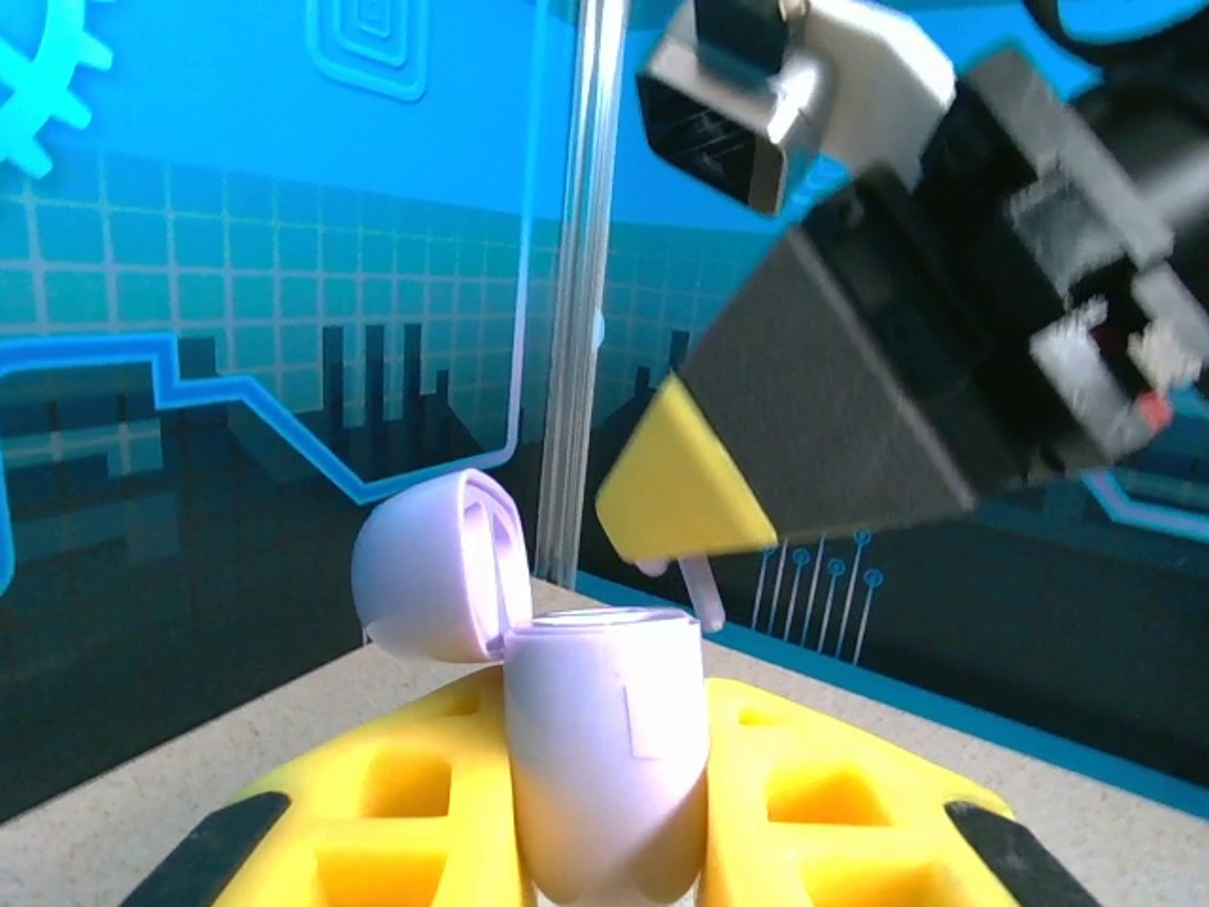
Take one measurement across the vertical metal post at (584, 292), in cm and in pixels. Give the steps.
True span: about 5.2 cm
Edge pixels: (555, 290), (603, 294)
Span in pixels = sqrt((603 - 555)^2 + (294 - 290)^2) = 48 px
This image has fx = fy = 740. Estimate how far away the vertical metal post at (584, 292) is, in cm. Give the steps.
Distance from the camera = focal length * true span / span in pixels = 740 * 5.2 / 48 = 80.2 cm
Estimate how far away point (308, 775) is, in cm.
6.5
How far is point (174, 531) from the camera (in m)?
0.506
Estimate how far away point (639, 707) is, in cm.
6.5
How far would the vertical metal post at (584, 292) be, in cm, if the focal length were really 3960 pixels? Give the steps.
Distance from the camera = focal length * true span / span in pixels = 3960 * 5.2 / 48 = 429.0 cm
